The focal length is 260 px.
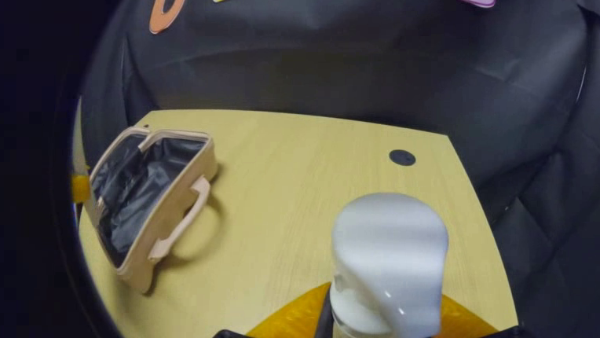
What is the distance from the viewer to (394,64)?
21.73 inches

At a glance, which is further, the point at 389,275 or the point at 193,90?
the point at 193,90

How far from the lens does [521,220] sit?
26.90 inches

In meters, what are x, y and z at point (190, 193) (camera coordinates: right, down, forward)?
(-0.186, 0.041, 0.402)

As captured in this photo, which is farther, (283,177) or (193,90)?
(193,90)

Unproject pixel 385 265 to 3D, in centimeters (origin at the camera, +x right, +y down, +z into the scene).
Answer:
(2.7, 3.6, 7.6)

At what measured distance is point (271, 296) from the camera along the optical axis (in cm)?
28.9

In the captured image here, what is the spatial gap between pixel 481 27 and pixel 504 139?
15.43 inches

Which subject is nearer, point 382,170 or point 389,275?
point 389,275

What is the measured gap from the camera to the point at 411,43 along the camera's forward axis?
50.6cm

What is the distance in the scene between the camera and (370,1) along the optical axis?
464 mm

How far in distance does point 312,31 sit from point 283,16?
0.093 meters

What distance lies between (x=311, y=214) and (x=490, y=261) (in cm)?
30.2

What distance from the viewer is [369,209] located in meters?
0.097

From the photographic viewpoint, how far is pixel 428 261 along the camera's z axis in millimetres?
74

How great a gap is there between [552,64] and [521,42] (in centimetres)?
13.0

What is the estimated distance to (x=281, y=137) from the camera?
1.936 ft

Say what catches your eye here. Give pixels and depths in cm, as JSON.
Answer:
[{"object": "white pump bottle", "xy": [388, 262], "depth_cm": 7.6}, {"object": "wooden tabletop", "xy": [274, 200], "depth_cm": 42.9}, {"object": "open suitcase", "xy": [148, 200], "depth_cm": 43.1}]
